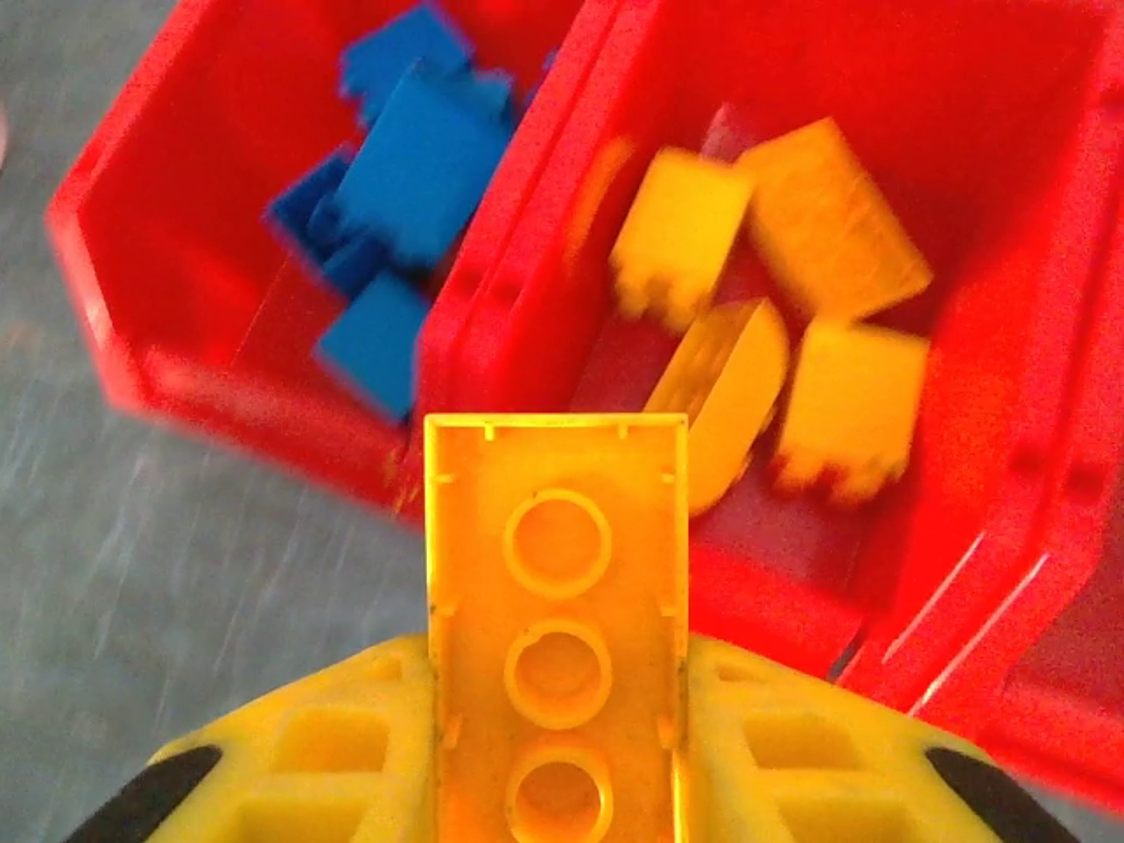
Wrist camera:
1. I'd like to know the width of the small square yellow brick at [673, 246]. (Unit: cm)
I'd put it at 3.2 cm.
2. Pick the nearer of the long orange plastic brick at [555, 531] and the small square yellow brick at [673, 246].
The long orange plastic brick is nearer.
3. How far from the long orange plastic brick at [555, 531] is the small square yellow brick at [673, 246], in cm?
Best guess: 13.8 cm.
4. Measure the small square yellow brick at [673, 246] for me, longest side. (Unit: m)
Best guess, 0.048 m.
